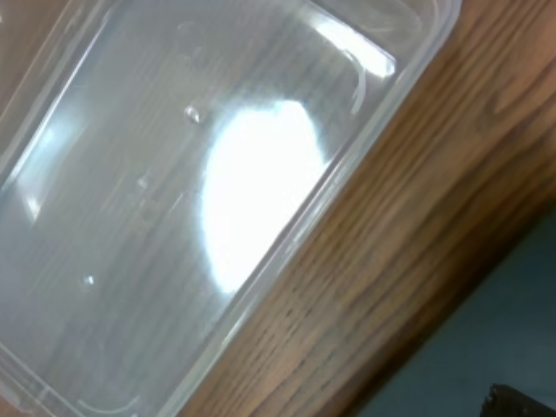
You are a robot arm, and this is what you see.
Range to the surface at (338, 104)? Use cm.
Answer: 29.0 cm or so.
What is the depth value of the surface at (398, 236)? Use cm.
Answer: That's 29.2 cm.
Does the surface at (261, 238) sit beyond the 15 cm mark from the camera?
Answer: Yes.
From where this photo was taken, how far away is the surface at (231, 16)? Use cm.
Answer: Its depth is about 29.5 cm.
i need the depth for the surface at (306, 149)
Use cm.
Answer: Approximately 29.3 cm.
